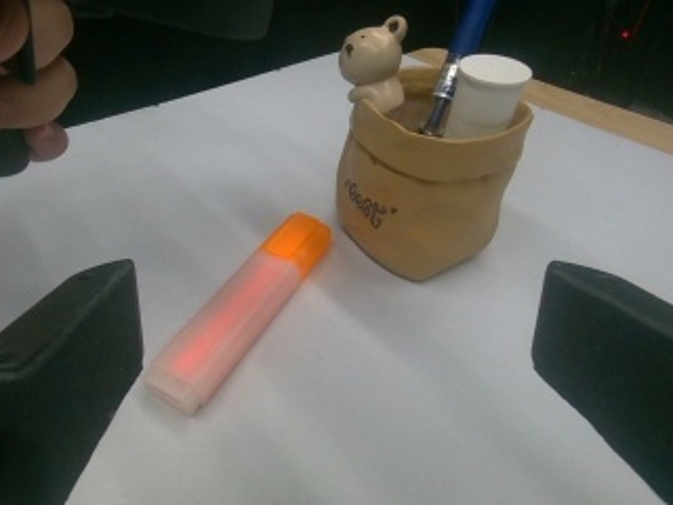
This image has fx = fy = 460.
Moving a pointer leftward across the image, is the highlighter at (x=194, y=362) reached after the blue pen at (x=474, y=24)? yes
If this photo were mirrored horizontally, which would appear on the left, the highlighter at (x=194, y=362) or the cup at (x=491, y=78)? the cup
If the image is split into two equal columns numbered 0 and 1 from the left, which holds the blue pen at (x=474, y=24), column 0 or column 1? column 1
